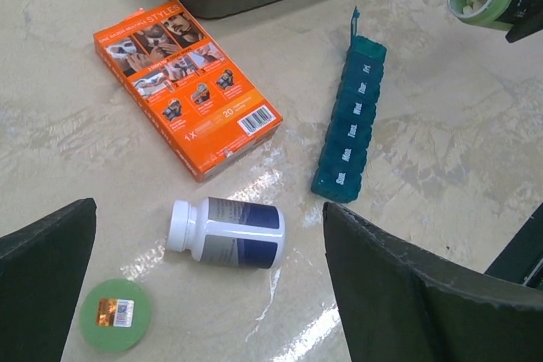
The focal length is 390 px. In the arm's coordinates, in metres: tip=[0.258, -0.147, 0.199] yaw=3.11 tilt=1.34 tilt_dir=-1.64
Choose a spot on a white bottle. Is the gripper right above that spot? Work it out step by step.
White bottle: pixel (224, 232)
Going straight down, the gripper lands at: (179, 286)
Error right in the image ≈ 0.028 m
Error up in the image ≈ 0.031 m
Image right, in the arm's axes = (cos(yaw), sin(yaw)) = (cos(3.11), sin(3.11)) = (-1.000, 0.032)
Image up, in the arm's axes = (-sin(yaw), cos(yaw)) = (-0.032, -1.000)
Move = error right × image right + error up × image up = 0.028 × (-1.000, 0.032) + 0.031 × (-0.032, -1.000) = (-0.029, -0.030) m
Goal = tip + move = (0.258, -0.147) + (-0.029, -0.030) = (0.229, -0.177) m
Length of the move = √((-0.029)² + (-0.030)²) = 0.042 m
Lined up (within 0.02 m)? 0.042 ≥ 0.02, so no
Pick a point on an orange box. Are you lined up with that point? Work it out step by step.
Orange box: pixel (201, 103)
Going straight down, the gripper lands at: (179, 286)
Error right in the image ≈ 0.009 m
Error up in the image ≈ 0.157 m
Image right, in the arm's axes = (cos(yaw), sin(yaw)) = (cos(3.11), sin(3.11)) = (-1.000, 0.032)
Image up, in the arm's axes = (-sin(yaw), cos(yaw)) = (-0.032, -1.000)
Move = error right × image right + error up × image up = 0.009 × (-1.000, 0.032) + 0.157 × (-0.032, -1.000) = (-0.014, -0.157) m
Goal = tip + move = (0.258, -0.147) + (-0.014, -0.157) = (0.244, -0.304) m
Length of the move = √((-0.014)² + (-0.157)²) = 0.158 m
Lined up (within 0.02 m)? 0.158 ≥ 0.02, so no
